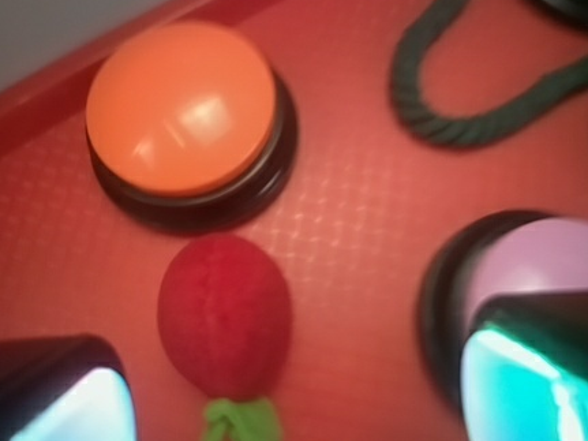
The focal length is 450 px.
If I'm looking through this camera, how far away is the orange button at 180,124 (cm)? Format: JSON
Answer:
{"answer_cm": 15.6}
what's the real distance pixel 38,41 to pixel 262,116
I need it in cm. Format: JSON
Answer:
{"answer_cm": 10.6}
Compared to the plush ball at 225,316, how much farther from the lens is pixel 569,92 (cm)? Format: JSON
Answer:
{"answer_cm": 5.6}
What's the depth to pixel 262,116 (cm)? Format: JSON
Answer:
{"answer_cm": 16.0}
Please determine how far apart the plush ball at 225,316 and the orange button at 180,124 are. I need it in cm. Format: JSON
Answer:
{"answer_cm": 6.8}
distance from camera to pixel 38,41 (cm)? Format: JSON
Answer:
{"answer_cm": 18.3}
